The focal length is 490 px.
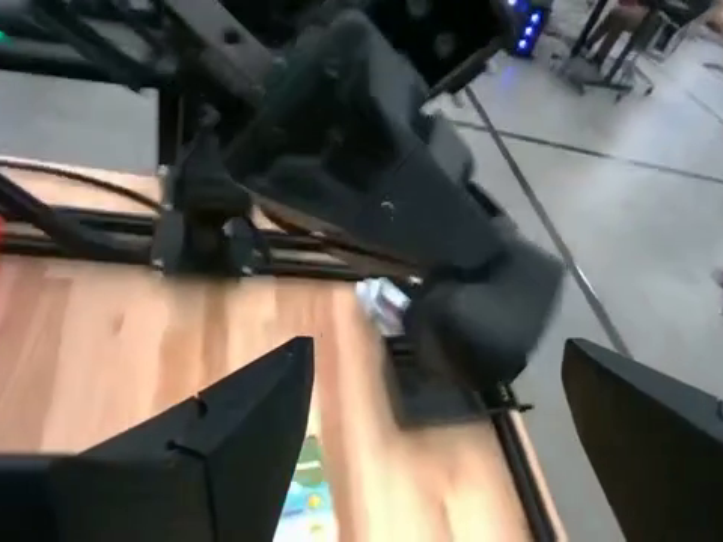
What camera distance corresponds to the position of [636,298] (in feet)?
7.842

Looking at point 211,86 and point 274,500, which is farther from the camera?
point 211,86

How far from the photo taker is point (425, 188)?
0.121m

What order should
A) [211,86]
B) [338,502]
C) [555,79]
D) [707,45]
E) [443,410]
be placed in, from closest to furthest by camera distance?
[211,86] < [338,502] < [443,410] < [555,79] < [707,45]

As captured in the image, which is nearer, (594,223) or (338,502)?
(338,502)

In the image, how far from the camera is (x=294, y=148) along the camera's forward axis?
0.140 metres

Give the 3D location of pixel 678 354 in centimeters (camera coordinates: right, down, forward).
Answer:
(147.7, 39.0, 217.4)

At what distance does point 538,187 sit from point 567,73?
2.210 m

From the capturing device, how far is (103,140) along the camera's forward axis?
200.8 cm

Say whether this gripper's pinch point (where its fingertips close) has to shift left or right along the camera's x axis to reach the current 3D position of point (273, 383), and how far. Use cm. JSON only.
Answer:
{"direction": "left", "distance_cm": 3.2}

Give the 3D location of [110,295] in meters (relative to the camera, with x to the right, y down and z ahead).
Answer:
(-0.294, 0.029, 0.594)

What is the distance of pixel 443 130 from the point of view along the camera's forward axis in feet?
0.519

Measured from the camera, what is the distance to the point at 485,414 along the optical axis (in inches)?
23.99

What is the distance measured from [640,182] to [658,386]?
152.85 inches

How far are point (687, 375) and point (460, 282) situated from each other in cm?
248.7

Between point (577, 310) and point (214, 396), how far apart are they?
2.343 meters

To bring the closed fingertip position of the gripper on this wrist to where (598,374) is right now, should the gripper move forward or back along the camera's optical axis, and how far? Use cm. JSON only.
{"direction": "back", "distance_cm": 2.2}

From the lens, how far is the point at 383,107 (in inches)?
5.10

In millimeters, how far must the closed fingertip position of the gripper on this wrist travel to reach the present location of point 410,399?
511

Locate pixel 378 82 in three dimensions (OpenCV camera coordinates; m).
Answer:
(0.005, -0.051, 0.132)

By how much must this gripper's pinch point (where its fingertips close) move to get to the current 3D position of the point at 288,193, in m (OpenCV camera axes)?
(-0.038, -0.040, 0.029)

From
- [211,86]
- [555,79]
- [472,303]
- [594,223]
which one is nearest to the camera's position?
[472,303]

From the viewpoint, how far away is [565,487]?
5.000 ft

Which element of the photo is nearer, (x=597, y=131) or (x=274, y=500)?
(x=274, y=500)

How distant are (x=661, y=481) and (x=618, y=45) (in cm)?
551.6

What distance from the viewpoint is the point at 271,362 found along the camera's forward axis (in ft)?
0.300

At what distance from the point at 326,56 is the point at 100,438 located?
478 mm
